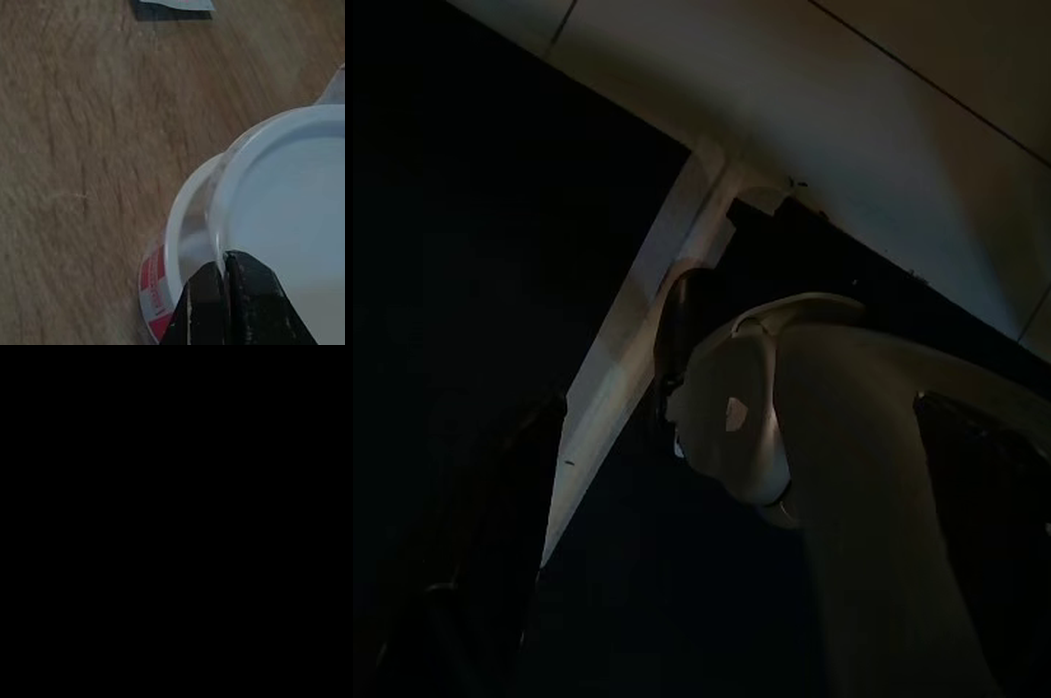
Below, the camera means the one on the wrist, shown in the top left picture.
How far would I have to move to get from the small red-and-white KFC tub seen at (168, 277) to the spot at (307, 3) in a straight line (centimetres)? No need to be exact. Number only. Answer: 21
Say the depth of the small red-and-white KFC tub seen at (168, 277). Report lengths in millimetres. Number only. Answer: 127
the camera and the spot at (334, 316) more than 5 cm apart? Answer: yes
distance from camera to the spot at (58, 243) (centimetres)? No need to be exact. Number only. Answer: 17
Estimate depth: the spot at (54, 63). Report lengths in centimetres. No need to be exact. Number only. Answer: 20
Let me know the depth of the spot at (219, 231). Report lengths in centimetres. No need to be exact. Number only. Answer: 11
